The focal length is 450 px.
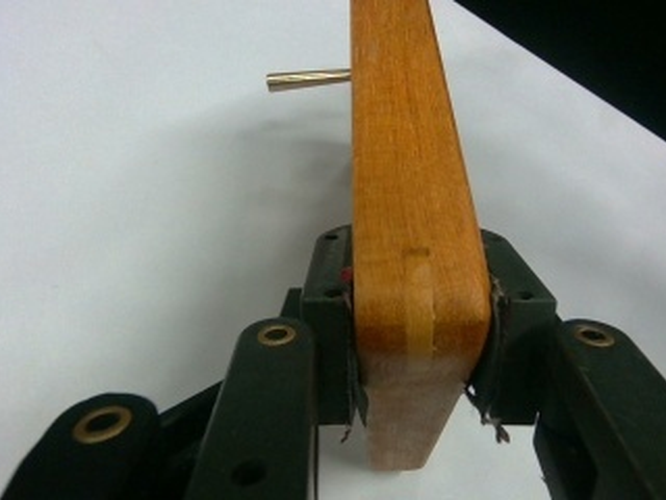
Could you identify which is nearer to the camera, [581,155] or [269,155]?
[269,155]

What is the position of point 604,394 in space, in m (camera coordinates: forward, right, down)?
(0.057, 0.036, 0.019)

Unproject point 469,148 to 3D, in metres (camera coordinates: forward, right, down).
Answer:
(0.280, 0.086, -0.064)

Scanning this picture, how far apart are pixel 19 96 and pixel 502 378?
0.855 feet

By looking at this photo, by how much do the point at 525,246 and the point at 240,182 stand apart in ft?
0.509

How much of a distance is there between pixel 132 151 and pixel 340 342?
0.191 meters

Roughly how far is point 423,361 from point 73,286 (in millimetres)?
160

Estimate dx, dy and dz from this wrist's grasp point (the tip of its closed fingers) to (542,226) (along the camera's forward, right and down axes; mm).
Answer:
(142, 102, -16)

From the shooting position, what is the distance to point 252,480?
0.168ft

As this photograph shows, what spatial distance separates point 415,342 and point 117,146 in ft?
0.677

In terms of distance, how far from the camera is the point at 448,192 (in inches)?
2.92

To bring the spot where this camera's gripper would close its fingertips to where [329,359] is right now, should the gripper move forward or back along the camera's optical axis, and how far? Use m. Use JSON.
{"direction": "back", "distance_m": 0.032}

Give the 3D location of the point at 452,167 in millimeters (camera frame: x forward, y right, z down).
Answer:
(76, 21, -14)

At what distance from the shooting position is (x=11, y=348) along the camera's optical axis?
0.543 feet

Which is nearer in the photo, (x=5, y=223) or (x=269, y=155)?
(x=5, y=223)

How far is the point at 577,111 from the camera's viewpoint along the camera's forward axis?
0.333 metres

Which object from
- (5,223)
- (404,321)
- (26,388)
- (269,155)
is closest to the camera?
(404,321)

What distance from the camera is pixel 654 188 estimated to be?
0.295m

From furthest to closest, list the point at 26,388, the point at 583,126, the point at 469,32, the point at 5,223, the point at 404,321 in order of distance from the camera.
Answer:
the point at 469,32, the point at 583,126, the point at 5,223, the point at 26,388, the point at 404,321

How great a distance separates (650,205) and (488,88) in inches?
5.42

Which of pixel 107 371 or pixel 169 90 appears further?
pixel 169 90

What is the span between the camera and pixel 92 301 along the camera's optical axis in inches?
7.10

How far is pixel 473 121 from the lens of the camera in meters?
0.298

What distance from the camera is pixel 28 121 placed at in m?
0.225

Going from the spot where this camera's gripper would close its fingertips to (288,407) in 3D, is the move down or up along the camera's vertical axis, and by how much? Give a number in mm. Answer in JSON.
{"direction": "down", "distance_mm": 18}

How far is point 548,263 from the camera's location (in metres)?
0.236

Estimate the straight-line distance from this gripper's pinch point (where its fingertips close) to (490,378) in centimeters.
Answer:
4.1
